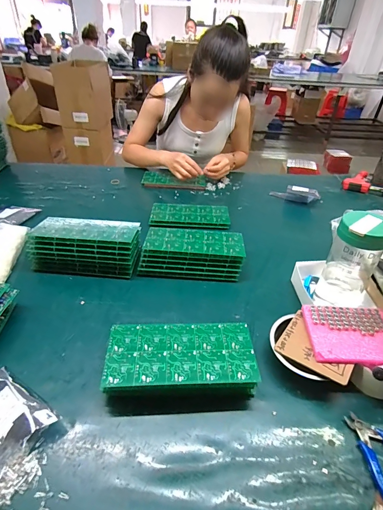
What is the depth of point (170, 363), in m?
0.445
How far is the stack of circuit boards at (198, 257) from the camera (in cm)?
70.9
